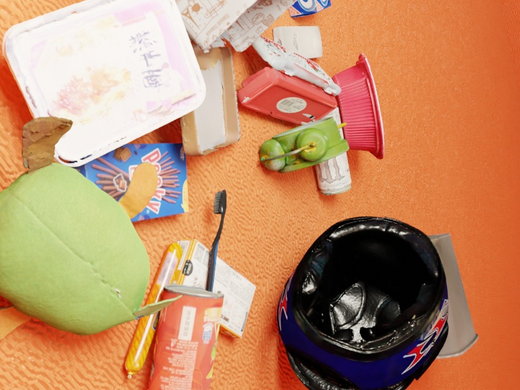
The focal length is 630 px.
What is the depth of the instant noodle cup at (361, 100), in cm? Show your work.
Edges: (360, 54), (379, 158)
Real size parallel to the image plane ≈ 18.9 cm
Apparent size = √((379 − 360)² + (158 − 54)²) = 106 px
Depth = focal length × real size / apparent size = 630 × 18.9 / 106 = 112.3 cm
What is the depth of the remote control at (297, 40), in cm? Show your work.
Edges: (273, 40), (321, 40)
Real size parallel to the image plane ≈ 8.0 cm
Apparent size = 321 − 273 = 48 px
Depth = focal length × real size / apparent size = 630 × 8.0 / 48 = 105.0 cm
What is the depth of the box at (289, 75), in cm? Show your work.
Edges: (250, 76), (337, 106)
Real size parallel to the image plane ≈ 14.0 cm
Apparent size = √((337 − 250)² + (106 − 76)²) = 92 px
Depth = focal length × real size / apparent size = 630 × 14.0 / 92 = 95.9 cm
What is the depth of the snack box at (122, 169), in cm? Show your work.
Edges: (77, 169), (186, 169)
Real size parallel to the image plane ≈ 12.1 cm
Apparent size = 186 − 77 = 109 px
Depth = focal length × real size / apparent size = 630 × 12.1 / 109 = 69.9 cm
